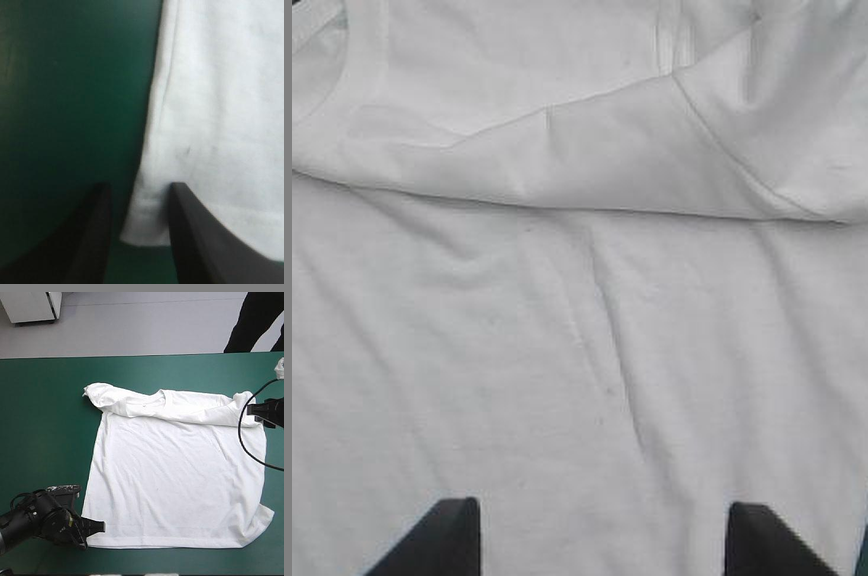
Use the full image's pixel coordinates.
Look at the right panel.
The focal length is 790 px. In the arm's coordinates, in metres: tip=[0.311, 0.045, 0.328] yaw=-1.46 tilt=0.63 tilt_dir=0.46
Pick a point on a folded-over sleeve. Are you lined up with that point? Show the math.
Folded-over sleeve: pixel (820, 145)
Spot straight below the gripper: (720, 541)
Gap right in the picture ~ 0.049 m
Gap up in the picture ~ 0.183 m
Picture right, in the arm's axes = (cos(yaw), sin(yaw)) = (cos(-1.46), sin(-1.46)) = (0.111, -0.994)
Picture up, in the arm's axes = (-sin(yaw), cos(yaw)) = (0.994, 0.111)
Move = gap right * picture right + gap up * picture up = 0.049 * (0.111, -0.994) + 0.183 * (0.994, 0.111) = (0.187, -0.028) m
New position = tip + move = (0.311, 0.045) + (0.187, -0.028) = (0.498, 0.017) m
Length of the move = sqrt(0.187**2 + (-0.028)**2) = 0.189 m
Lined up (within 0.02 m)? 0.189 >= 0.02, so no
